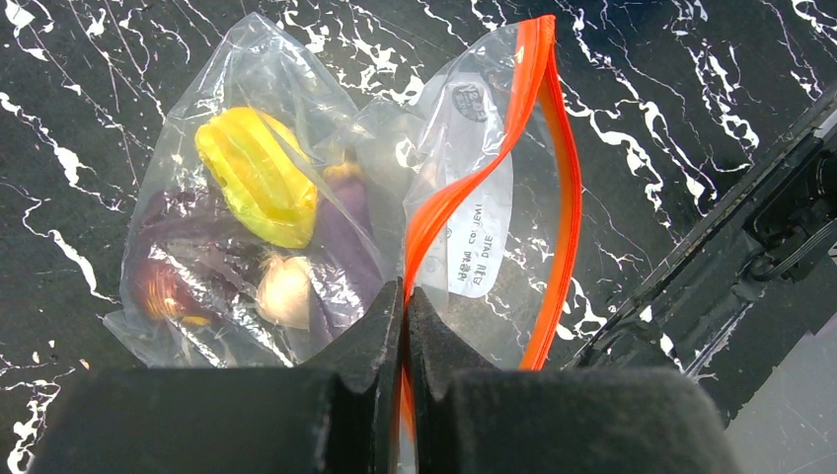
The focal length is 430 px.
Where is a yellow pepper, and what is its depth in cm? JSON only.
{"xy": [268, 190], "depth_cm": 25.4}
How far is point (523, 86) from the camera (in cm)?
14.2
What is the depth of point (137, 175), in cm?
29.0
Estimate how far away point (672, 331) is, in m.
0.350
